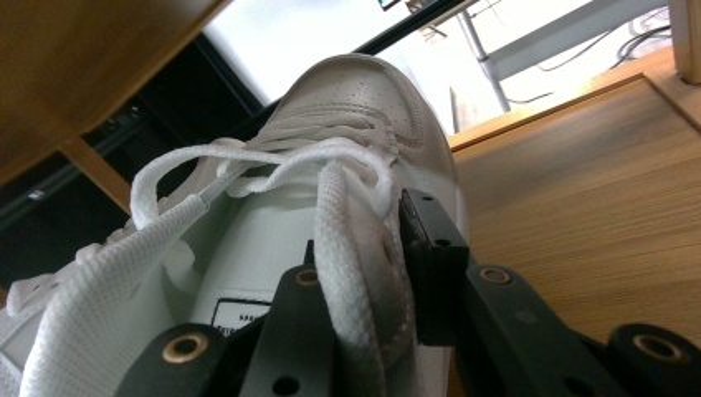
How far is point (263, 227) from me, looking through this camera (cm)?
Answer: about 13.8 cm
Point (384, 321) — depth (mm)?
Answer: about 66 mm
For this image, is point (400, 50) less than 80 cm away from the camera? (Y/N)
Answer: N
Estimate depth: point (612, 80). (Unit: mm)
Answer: about 226 mm
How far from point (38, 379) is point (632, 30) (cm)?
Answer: about 248.4 cm
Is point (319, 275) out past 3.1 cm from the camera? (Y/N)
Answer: Y
